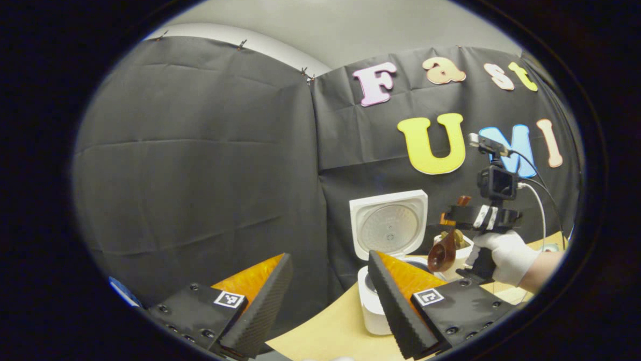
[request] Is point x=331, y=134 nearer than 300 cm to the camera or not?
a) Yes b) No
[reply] a) Yes
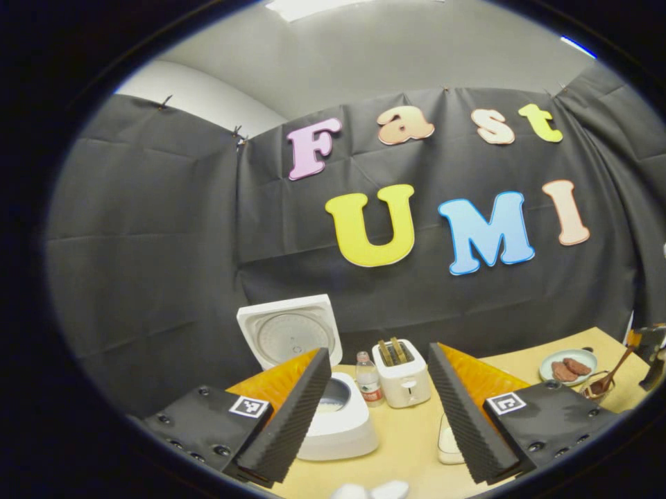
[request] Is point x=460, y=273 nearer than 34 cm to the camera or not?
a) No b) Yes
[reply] a) No
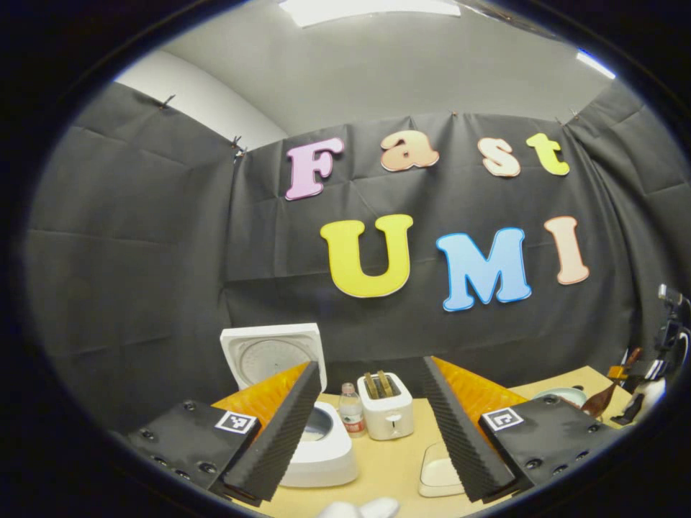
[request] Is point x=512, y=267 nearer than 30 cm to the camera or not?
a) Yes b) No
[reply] b) No
